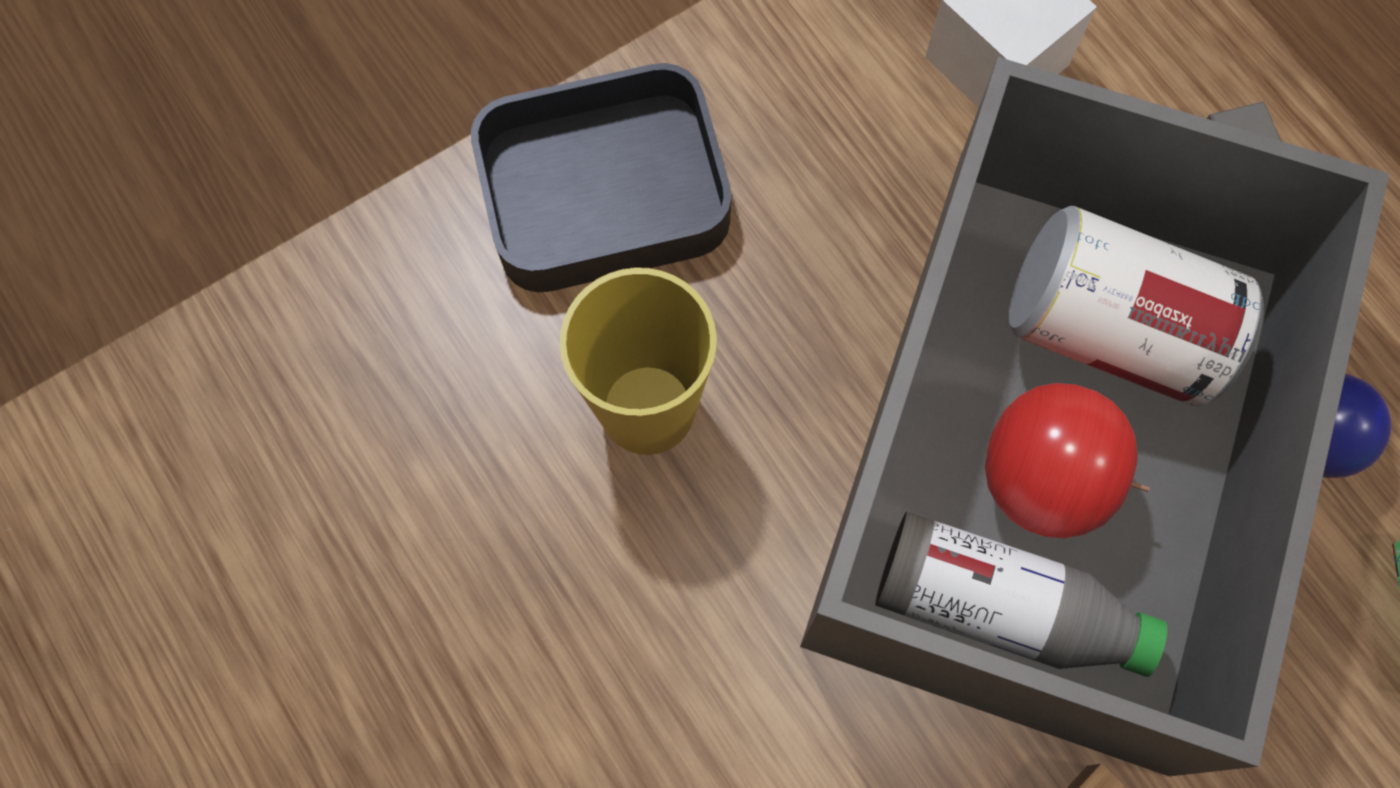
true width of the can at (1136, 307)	7.2 centimeters
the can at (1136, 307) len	12.4 centimeters
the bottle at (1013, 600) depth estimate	67.6 centimeters
